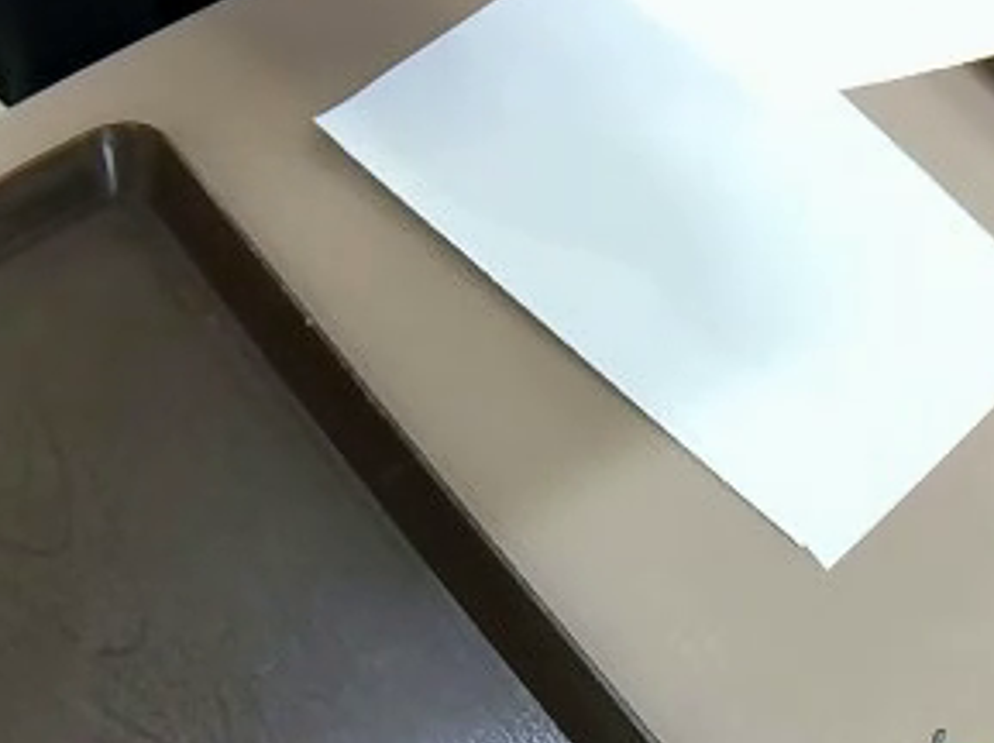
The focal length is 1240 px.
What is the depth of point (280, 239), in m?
0.543
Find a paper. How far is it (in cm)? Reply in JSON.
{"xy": [724, 242], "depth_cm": 58.6}
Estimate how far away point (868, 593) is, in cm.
51.9
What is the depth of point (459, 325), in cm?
54.0
